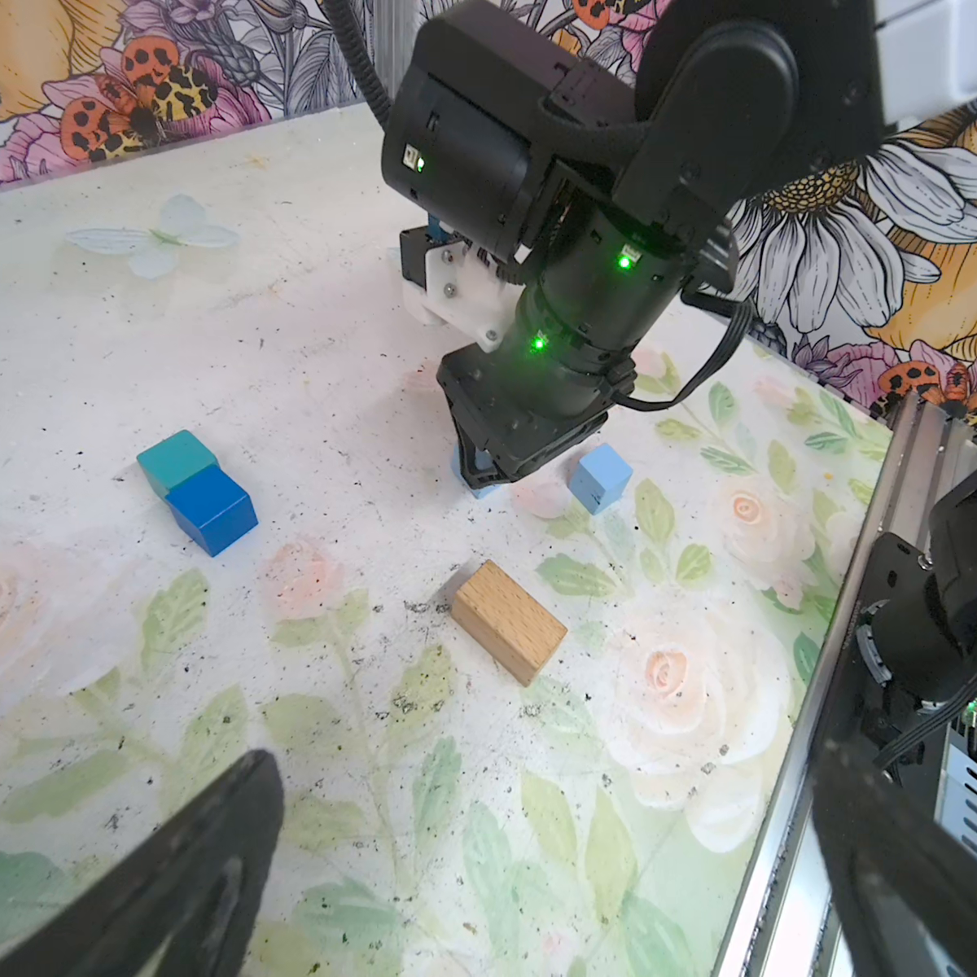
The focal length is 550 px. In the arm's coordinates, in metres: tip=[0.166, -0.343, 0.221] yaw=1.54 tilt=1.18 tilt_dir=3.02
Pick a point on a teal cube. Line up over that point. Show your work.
Teal cube: at (177, 459)
Going straight down, the gripper lands at: (448, 903)
Offset right in the image: about -0.177 m
Offset up in the image: about 0.186 m
Image right, in the arm's axes = (cos(yaw), sin(yaw)) = (cos(1.54), sin(1.54)) = (0.031, 1.000)
Image up, in the arm's axes = (-sin(yaw), cos(yaw)) = (-1.000, 0.031)
Move = offset right * image right + offset up * image up = -0.177 * (0.031, 1.000) + 0.186 * (-1.000, 0.031) = (-0.191, -0.171) m
Goal = tip + move = (0.166, -0.343) + (-0.191, -0.171) = (-0.025, -0.514) m
Distance to move = sqrt((-0.191)^2 + (-0.171)^2) = 0.256 m
Lined up before the move (within 0.02 m)? 0.256 >= 0.02, so no
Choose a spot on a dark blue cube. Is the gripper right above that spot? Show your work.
Dark blue cube: at (209, 503)
Going straight down, the gripper lands at: (448, 903)
Offset right in the image: about -0.151 m
Offset up in the image: about 0.161 m
Image right, in the arm's axes = (cos(yaw), sin(yaw)) = (cos(1.54), sin(1.54)) = (0.031, 1.000)
Image up, in the arm's axes = (-sin(yaw), cos(yaw)) = (-1.000, 0.031)
Move = offset right * image right + offset up * image up = -0.151 * (0.031, 1.000) + 0.161 * (-1.000, 0.031) = (-0.166, -0.146) m
Goal = tip + move = (0.166, -0.343) + (-0.166, -0.146) = (0.000, -0.489) m
Distance to move = sqrt((-0.166)^2 + (-0.146)^2) = 0.221 m
Lined up (within 0.02 m)? 0.221 >= 0.02, so no
